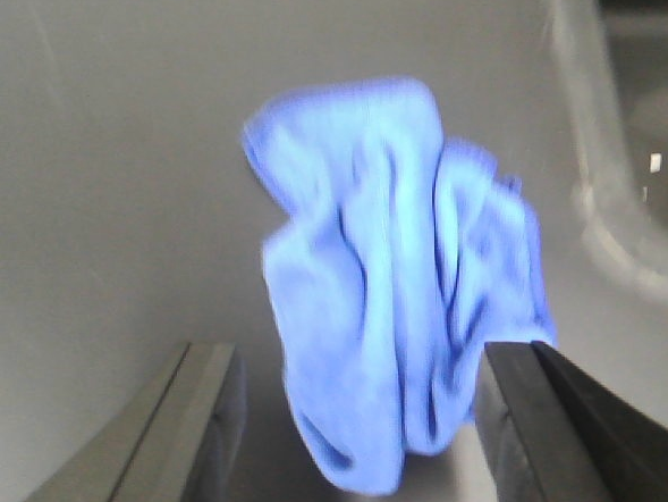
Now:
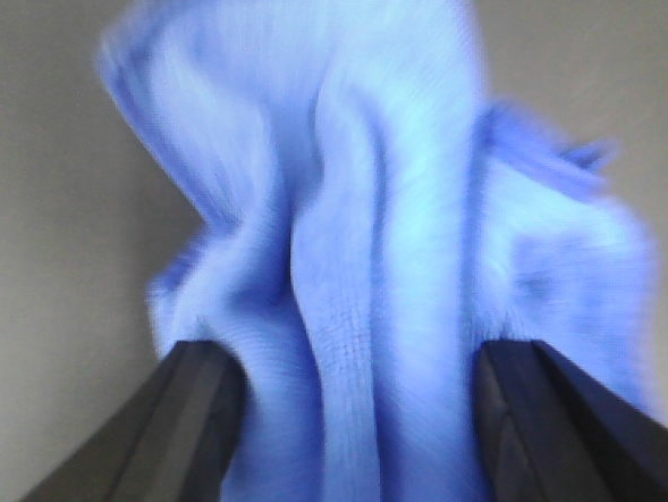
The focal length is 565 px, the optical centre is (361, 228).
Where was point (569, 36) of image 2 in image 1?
[496, 124]
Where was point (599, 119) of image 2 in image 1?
[515, 166]
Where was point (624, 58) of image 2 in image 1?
[528, 134]
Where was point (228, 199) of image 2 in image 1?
[301, 201]
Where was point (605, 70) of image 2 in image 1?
[517, 141]
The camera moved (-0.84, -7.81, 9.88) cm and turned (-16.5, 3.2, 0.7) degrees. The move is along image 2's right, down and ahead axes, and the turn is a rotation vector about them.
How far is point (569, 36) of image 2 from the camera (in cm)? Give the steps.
In image 1: (496, 124)
Lens distortion: small
With the camera's turn undone = (496, 124) rotated by (16.5, -3.2, -0.7) degrees = (472, -58)
Parallax in x = 472 - 569 = -97 px
Pixels from centre = 472 - 361 = 111 px
Depth = (focal length × move right - pixels from centre × move ahead) / parallax = (565 × (-0.84) - 111 × 9.88) / (-97) = (-474.6 - 1096.68) / (-97) = -1571.28 / (-97) = 16.2 cm
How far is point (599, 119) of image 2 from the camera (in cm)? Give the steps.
In image 1: (515, 166)
Lens distortion: small
With the camera's turn undone = (515, 166) rotated by (16.5, -3.2, -0.7) degrees = (490, -9)
Parallax in y = -9 - 119 = -128 px
Pixels from centre = -9 - 228 = -237 px
Depth = (focal length × move down - pixels from centre × move ahead) / parallax = (565 × (-7.81) - (-237) × 9.88) / (-128) = (-4412.65 - (-2341.56)) / (-128) = -2071.09 / (-128) = 16.2 cm
